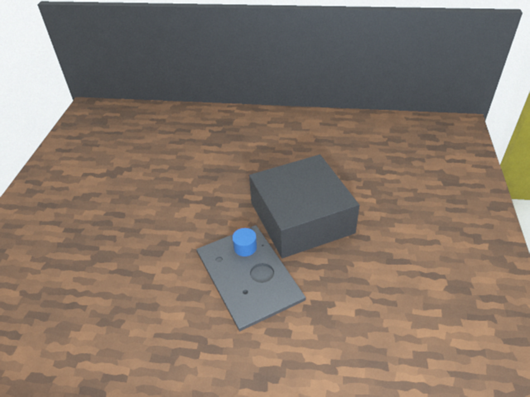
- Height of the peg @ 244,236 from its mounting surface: 1.2 inches
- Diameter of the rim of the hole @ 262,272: 1.7 inches
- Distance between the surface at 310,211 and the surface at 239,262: 6.1 inches
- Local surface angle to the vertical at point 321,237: 0°
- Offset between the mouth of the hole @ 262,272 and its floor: 0.3 inches
